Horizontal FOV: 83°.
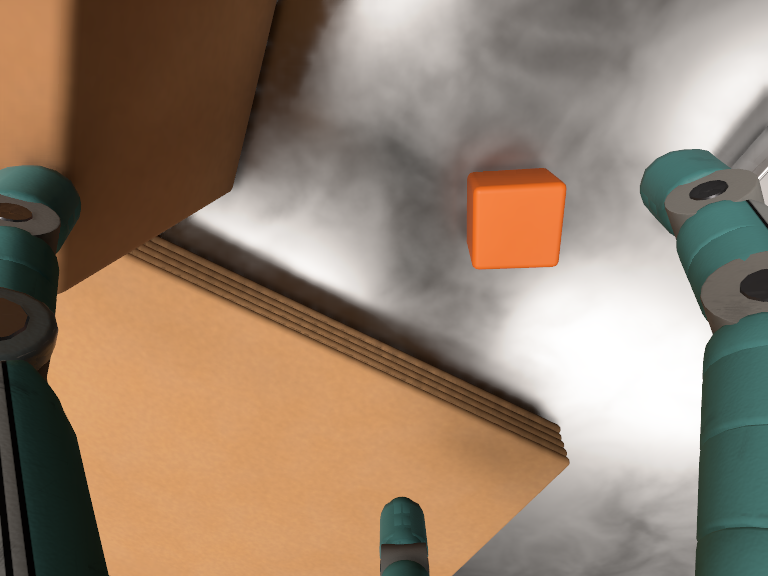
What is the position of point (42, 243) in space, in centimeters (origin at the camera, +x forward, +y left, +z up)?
(10.3, 8.2, 1.1)

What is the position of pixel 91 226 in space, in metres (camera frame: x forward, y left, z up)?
(0.155, 0.105, 0.022)

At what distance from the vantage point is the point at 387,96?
25.9 centimetres

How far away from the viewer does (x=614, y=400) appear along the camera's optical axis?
1.125ft

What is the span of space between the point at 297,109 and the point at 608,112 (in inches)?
7.30

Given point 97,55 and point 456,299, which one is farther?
point 456,299

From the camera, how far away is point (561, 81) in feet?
0.81

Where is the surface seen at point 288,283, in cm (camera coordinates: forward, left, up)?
(32.2, 7.1, 0.3)

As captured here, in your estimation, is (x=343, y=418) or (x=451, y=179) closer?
(x=451, y=179)

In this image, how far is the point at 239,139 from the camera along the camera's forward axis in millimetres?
265

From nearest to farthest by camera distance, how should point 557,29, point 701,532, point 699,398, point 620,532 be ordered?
point 701,532, point 557,29, point 699,398, point 620,532

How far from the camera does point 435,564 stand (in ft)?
1.29

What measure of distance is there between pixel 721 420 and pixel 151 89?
19.0 centimetres

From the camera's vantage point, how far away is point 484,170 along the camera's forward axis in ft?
0.90

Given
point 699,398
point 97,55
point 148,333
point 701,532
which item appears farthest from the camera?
point 699,398

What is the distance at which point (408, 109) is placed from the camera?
261 millimetres

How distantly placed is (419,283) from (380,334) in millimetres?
53

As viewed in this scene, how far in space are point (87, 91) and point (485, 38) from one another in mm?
201

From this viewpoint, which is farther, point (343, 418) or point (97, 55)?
point (343, 418)

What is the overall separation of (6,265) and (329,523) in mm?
360

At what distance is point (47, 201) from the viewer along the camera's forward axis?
0.380 feet

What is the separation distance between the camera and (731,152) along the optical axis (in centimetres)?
25.6

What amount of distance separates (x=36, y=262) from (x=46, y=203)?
0.03 metres
